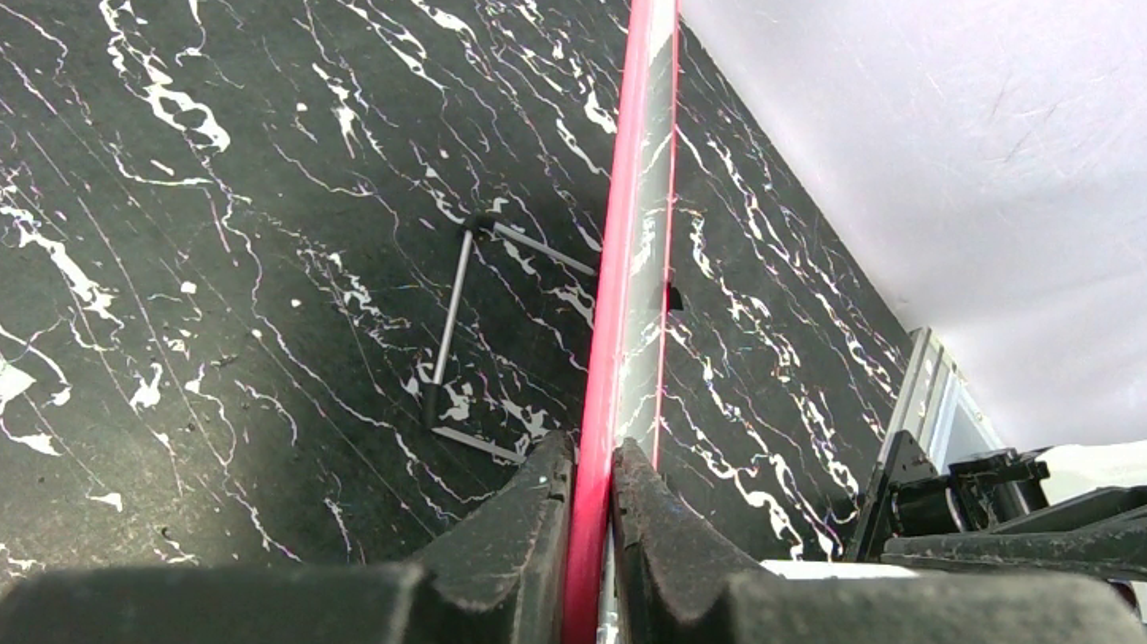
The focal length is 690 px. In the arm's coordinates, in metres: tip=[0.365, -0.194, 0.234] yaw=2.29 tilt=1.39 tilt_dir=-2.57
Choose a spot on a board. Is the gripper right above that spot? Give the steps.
Board: pixel (624, 394)
Where the gripper would land: (286, 575)
Offset right in the picture ≈ -0.003 m
Offset up in the picture ≈ 0.007 m
Picture right, in the arm's axes = (cos(yaw), sin(yaw)) = (cos(2.29), sin(2.29)) = (-0.659, 0.752)
Picture up, in the arm's axes = (-sin(yaw), cos(yaw)) = (-0.752, -0.659)
Move = offset right · picture right + offset up · picture up = -0.003 · (-0.659, 0.752) + 0.007 · (-0.752, -0.659) = (-0.003, -0.007) m
New position = tip + move = (0.365, -0.194) + (-0.003, -0.007) = (0.362, -0.201) m
Distance to move = √((-0.003)² + (-0.007)²) = 0.008 m
Lined up (within 0.02 m)? 0.008 < 0.02, so yes
